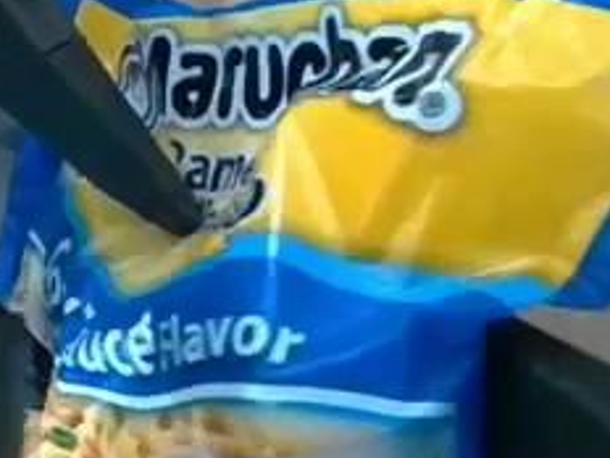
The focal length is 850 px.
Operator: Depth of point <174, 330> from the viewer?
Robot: about 4.4 in
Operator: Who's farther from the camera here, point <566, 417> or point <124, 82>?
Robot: point <124, 82>
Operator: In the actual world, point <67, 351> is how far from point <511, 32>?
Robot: about 3.0 in
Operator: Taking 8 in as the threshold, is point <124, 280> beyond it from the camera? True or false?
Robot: false
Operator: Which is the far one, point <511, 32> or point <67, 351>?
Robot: point <67, 351>
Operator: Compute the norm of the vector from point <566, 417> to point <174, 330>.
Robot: about 2.0 in
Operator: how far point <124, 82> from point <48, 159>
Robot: about 0.8 in
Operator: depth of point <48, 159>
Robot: about 6.0 in
